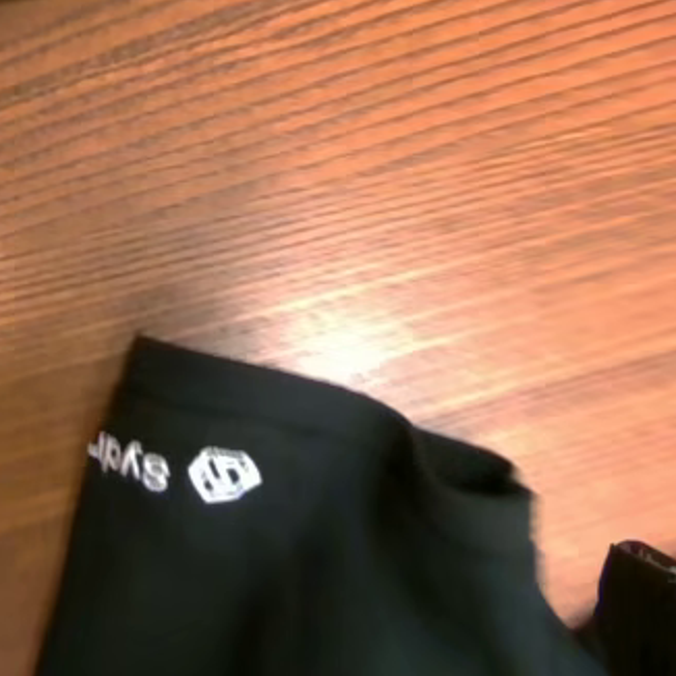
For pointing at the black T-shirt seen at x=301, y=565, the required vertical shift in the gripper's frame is down.
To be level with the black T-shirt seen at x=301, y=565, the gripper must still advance 74 mm.
